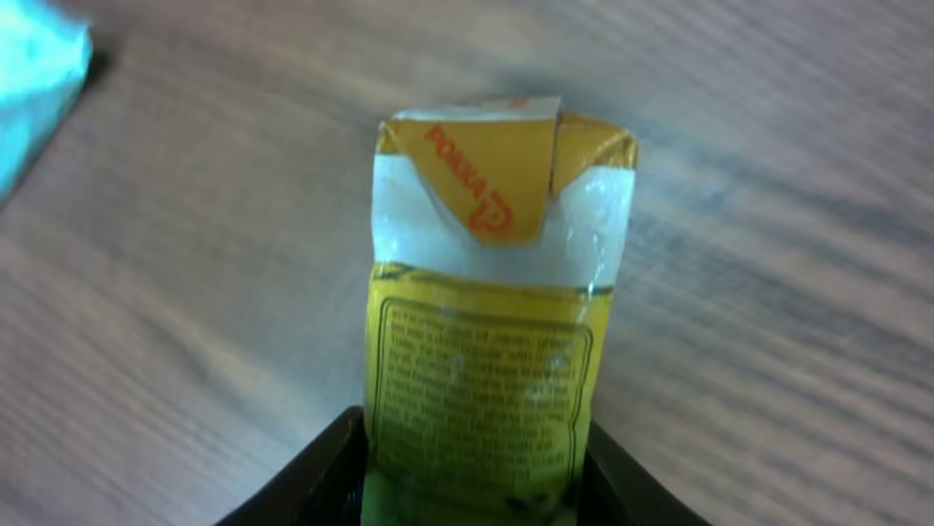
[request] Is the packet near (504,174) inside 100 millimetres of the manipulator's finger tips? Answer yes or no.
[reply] Yes.
